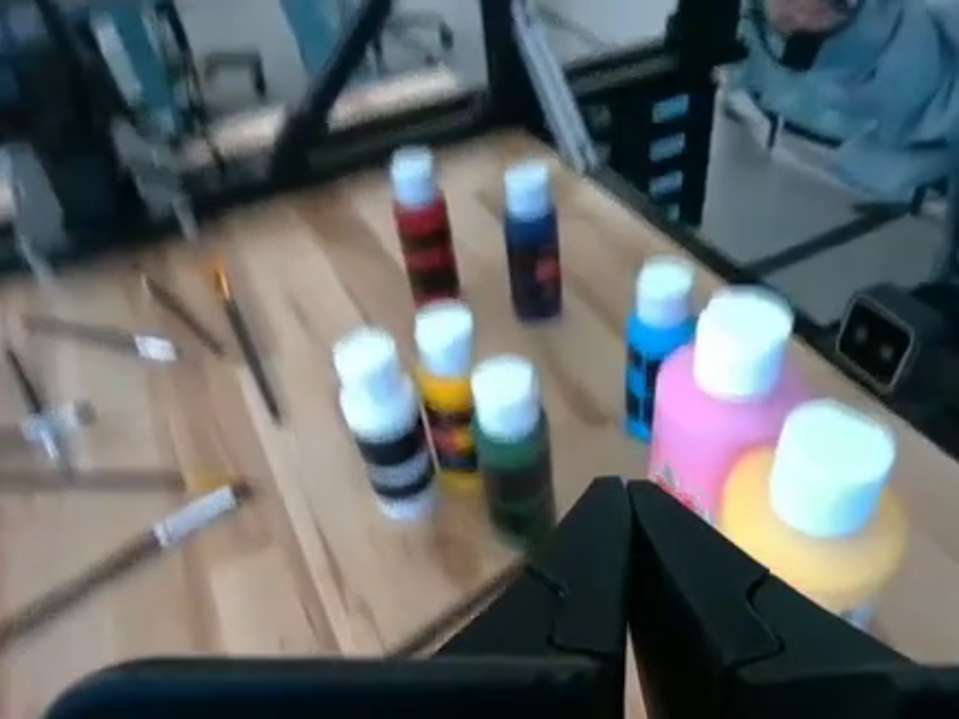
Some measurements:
What distance is the white cap seen at <834, 451> from the camera at, in inches? 6.9
What distance is the pink bottle seen at <731, 388> from the camera at, in inches? 8.5
What distance is the paint bottle seen at <379, 410> from the camera at, in inches? 12.4
What distance is the yellow-orange bottle seen at <443, 319> from the camera at, in inches? 12.6
How wide is the white cap seen at <834, 451> from the gripper's point of view, in inches? 1.0
Could a parallel gripper set to 0.6 inches close around the paint bottle seen at <379, 410>? (Y/N) N
How far apart are the paint bottle seen at <379, 410> and the pink bottle seen at <731, 388> in real space, point to point, in inches? 6.5
